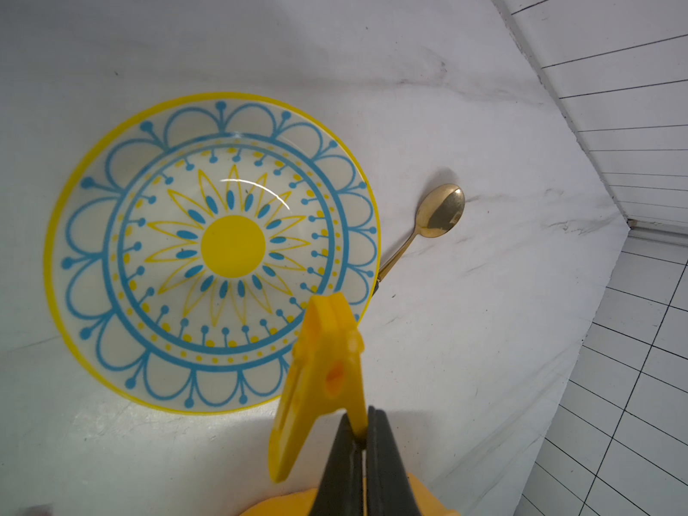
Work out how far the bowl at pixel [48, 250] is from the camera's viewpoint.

4.9 inches.

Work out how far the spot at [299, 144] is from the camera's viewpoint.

6.1 inches.

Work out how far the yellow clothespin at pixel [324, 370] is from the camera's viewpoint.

3.3 inches.

